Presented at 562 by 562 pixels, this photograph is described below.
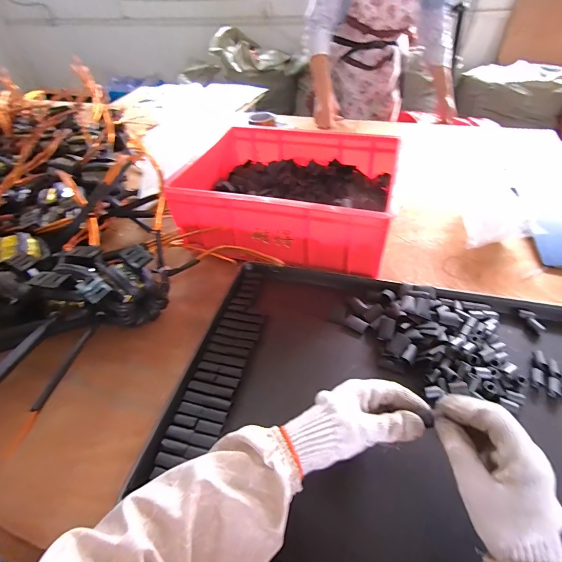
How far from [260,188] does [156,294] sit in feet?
1.070

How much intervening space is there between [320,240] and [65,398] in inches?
17.24

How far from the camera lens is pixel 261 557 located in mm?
312

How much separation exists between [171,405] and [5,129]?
0.849 metres

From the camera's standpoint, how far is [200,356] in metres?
0.481

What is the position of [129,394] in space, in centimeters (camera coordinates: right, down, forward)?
(-21.9, 16.5, 49.1)

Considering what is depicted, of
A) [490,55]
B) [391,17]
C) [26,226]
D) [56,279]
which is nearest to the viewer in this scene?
[56,279]

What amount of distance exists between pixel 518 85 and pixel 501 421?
2.219 meters

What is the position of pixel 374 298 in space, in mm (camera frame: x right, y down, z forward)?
(157, 29, 532)

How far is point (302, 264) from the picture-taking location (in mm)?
592

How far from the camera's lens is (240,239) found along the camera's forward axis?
0.595m

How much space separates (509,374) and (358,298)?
227 mm

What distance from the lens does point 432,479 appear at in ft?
1.178

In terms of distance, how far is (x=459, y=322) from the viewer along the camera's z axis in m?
0.482

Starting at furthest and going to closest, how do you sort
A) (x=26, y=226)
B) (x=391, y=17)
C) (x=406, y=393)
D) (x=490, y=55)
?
(x=490, y=55) > (x=391, y=17) > (x=26, y=226) > (x=406, y=393)

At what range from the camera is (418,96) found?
180.9cm

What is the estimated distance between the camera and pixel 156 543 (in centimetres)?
29.1

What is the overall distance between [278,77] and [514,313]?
2198 millimetres

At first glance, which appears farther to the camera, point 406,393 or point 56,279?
point 56,279

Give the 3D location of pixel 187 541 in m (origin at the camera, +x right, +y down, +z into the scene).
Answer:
(-0.078, 0.220, 0.289)

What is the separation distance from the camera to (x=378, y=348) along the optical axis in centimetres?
47.4

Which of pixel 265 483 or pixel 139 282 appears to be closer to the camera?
pixel 265 483

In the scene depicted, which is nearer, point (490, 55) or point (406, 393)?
point (406, 393)
